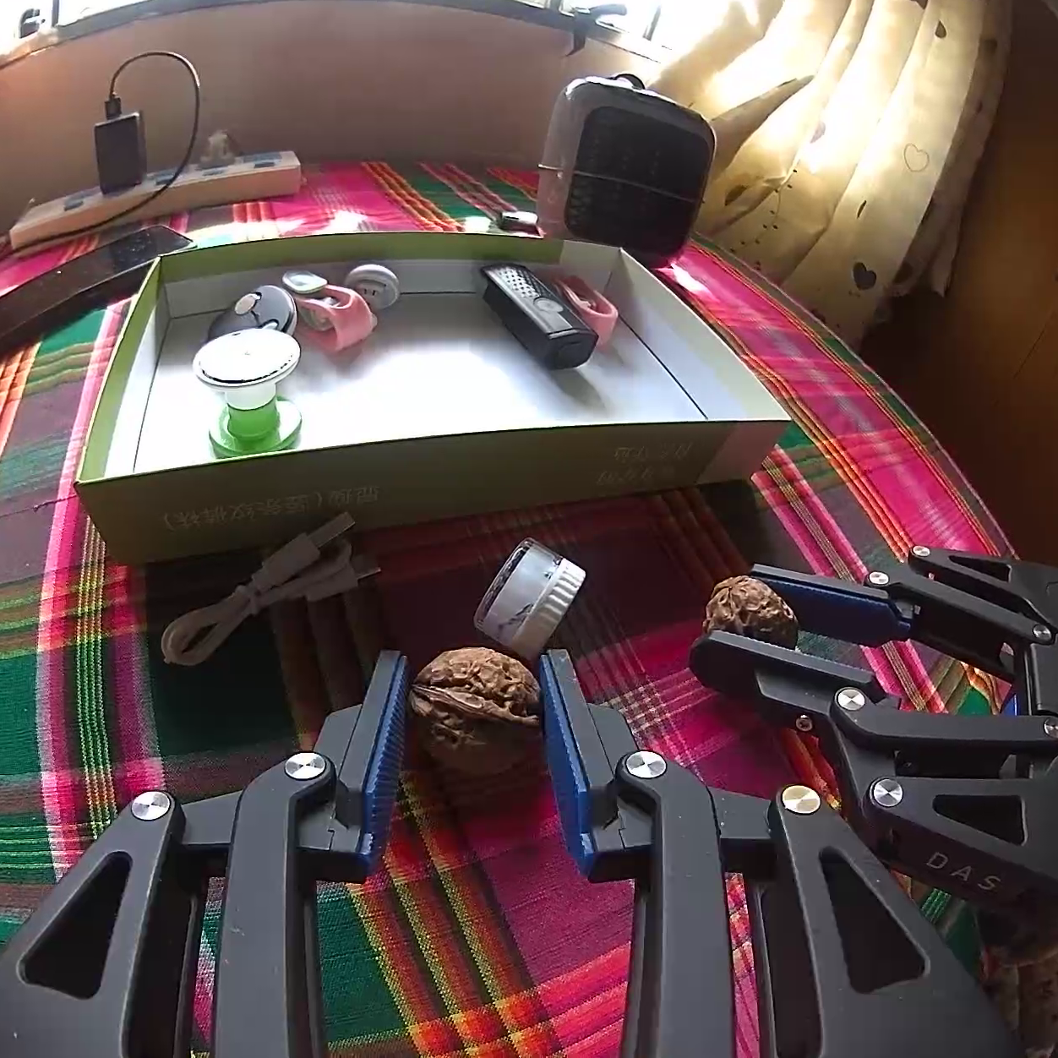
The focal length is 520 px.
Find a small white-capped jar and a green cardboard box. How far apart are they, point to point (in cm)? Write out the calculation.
Small white-capped jar: at (531, 594), depth ≈ 12.1 cm
Green cardboard box: at (388, 484), depth ≈ 13.7 cm
Offset across the image ≈ 4.6 cm
Depth offset = 13.7 - 12.1 = 1.6 cm
Straight-line distance = √(offset across the image² + depth offset²) = √(4.6² + 1.6²) = 4.9 cm
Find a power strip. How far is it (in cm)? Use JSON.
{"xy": [160, 201], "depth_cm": 29.1}
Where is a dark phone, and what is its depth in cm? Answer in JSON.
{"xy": [67, 290], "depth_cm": 20.1}
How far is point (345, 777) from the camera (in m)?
0.076
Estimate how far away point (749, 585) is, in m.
0.133
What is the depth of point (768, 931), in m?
0.050
